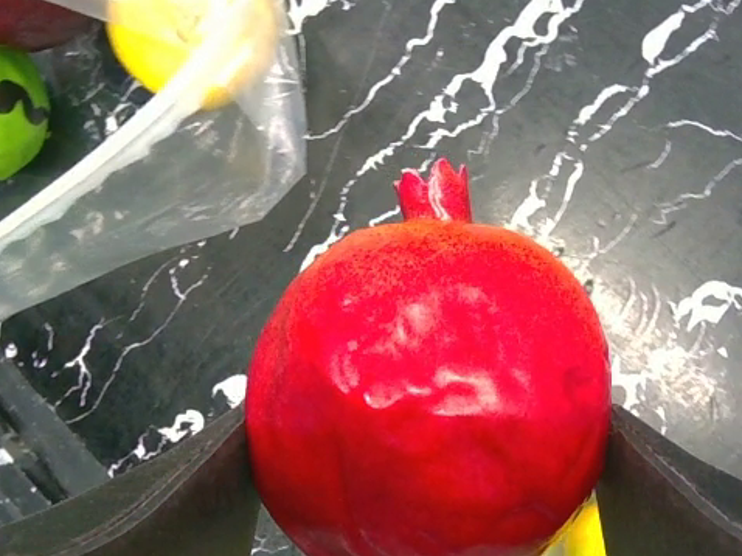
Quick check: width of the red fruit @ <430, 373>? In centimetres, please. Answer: about 7.0 cm
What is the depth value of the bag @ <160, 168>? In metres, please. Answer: about 0.226 m
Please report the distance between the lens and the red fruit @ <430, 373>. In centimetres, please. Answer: about 10.5 cm
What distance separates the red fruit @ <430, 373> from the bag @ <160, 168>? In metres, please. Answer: about 0.164 m
